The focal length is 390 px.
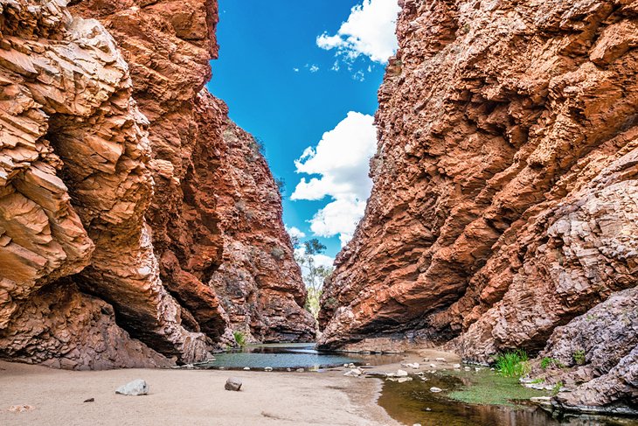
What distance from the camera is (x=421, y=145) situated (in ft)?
84.7

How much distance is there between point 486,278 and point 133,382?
16962 mm

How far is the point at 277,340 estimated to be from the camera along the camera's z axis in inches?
1965

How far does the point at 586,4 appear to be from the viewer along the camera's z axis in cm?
1570

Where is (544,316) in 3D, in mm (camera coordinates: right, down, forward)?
(7684, 3508, 13359)

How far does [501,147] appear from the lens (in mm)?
20938

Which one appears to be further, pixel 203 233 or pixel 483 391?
pixel 203 233

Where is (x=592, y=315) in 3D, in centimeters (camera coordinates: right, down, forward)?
(719, 268, 1030)

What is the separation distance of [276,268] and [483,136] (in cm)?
3764

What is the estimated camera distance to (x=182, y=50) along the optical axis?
20.5m

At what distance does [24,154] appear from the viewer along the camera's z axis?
8.74m

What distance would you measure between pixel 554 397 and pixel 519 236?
1062 cm

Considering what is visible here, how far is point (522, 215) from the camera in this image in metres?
18.1

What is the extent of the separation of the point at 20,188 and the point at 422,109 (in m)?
23.3

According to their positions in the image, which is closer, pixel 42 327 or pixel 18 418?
pixel 18 418

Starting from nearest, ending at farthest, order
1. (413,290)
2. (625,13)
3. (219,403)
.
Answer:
1. (219,403)
2. (625,13)
3. (413,290)

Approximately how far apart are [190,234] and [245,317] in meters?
22.2

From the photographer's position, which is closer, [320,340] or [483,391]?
[483,391]

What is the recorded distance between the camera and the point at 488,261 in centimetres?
2022

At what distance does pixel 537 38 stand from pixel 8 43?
66.0 feet

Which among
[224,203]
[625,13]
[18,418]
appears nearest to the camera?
[18,418]

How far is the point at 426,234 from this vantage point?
25781 millimetres

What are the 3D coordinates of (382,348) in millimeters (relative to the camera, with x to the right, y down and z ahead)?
(4255, 9097, 26375)
